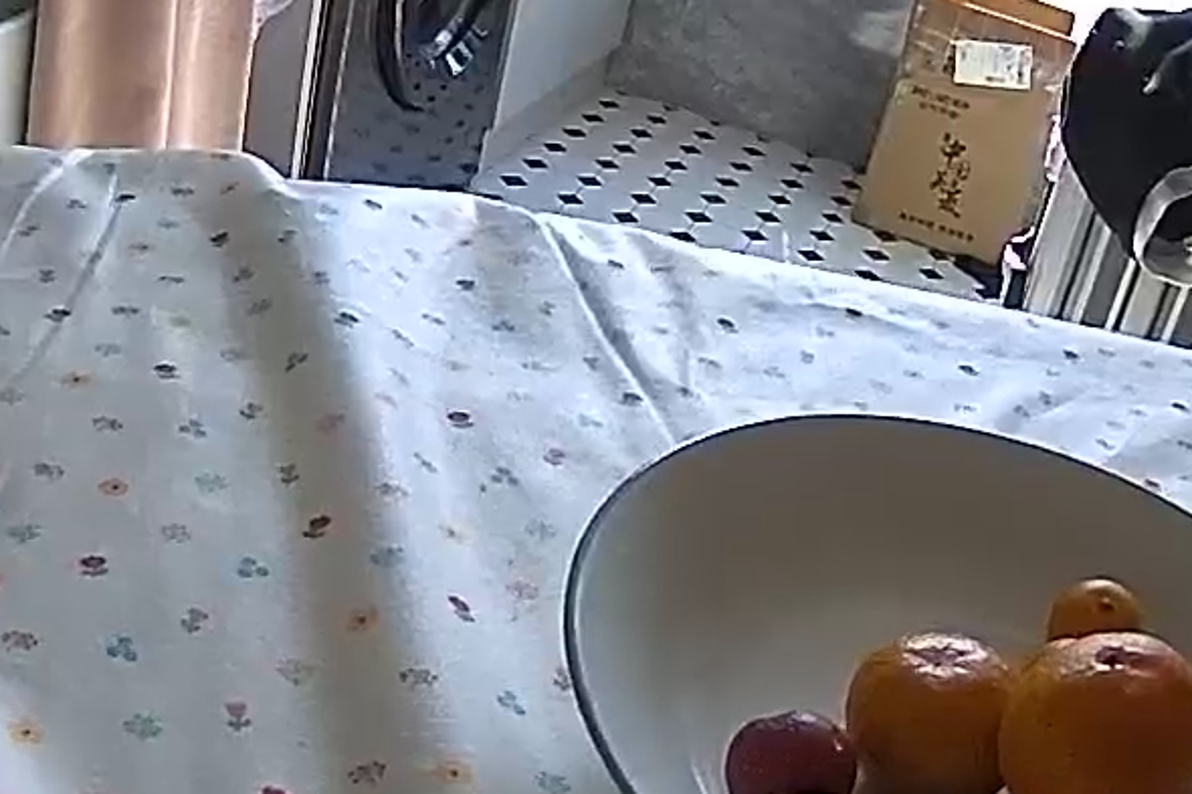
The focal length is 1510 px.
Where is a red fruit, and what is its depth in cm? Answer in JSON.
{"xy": [778, 758], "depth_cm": 28.9}
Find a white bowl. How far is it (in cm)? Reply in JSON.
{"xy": [734, 576], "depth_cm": 34.5}
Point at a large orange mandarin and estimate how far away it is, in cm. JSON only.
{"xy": [1104, 740], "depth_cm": 26.8}
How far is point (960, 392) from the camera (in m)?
0.500
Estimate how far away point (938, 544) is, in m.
0.376
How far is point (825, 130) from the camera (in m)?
2.801
